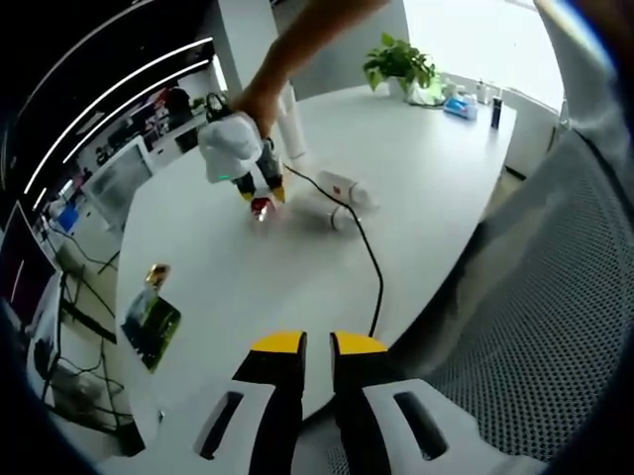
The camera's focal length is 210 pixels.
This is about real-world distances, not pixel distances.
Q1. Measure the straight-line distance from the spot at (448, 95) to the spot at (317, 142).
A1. 0.931 m

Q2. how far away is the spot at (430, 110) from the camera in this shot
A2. 0.687 m

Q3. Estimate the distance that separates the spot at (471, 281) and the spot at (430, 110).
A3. 0.815 m

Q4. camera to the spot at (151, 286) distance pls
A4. 0.287 m

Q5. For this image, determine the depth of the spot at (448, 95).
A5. 0.812 m

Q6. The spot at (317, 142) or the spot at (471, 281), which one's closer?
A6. the spot at (471, 281)

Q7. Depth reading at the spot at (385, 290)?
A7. 0.227 m

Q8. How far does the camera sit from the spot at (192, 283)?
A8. 0.279 m

